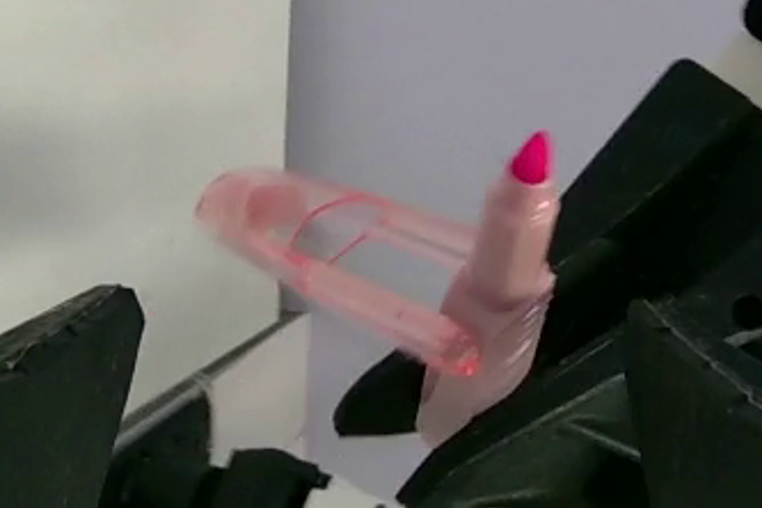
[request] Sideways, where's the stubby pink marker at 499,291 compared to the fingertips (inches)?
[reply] 0.8 right
